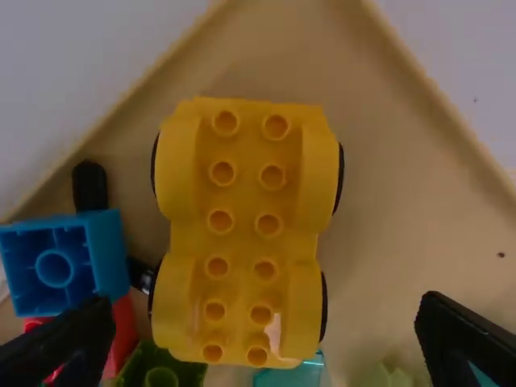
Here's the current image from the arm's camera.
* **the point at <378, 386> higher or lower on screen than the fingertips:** Lower
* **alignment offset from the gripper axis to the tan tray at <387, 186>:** Right 5 cm, then up 2 cm
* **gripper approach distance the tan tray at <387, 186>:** 5 cm
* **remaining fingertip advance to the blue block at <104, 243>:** 2 cm
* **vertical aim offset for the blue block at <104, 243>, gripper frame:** Up 1 cm
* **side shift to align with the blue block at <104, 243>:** Left 6 cm
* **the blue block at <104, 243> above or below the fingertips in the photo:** Above
